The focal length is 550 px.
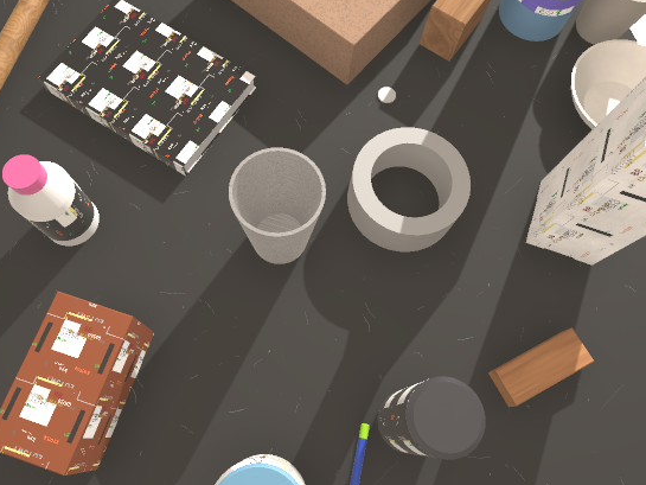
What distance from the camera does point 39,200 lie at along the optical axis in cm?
44.6

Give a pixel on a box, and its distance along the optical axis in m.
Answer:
[70, 387], 0.411 m

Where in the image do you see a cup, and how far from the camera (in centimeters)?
[618, 8], 57.8 centimeters

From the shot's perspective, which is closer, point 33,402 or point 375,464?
point 33,402

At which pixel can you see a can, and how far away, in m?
(433,419), 0.362 m

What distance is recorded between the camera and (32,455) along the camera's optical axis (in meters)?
0.394

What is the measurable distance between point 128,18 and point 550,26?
459mm

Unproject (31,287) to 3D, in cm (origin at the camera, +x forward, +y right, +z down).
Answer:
(50.9, -27.4, 4.2)

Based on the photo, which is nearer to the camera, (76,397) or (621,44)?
(76,397)

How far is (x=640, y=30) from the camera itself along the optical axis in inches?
66.55

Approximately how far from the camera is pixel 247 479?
37.0 centimetres

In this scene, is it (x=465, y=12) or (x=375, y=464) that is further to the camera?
(x=465, y=12)

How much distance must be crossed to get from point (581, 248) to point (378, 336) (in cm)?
20.7

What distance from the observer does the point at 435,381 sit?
0.372 metres

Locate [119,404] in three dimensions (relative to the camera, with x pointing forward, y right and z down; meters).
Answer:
(0.465, -0.175, 0.139)

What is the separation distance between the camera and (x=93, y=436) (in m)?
0.426

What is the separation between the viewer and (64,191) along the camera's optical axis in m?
0.459

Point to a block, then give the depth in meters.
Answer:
(541, 368), 0.491 meters

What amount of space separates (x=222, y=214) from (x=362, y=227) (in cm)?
13.9

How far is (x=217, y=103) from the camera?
0.562 m

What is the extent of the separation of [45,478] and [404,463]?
1.006 ft
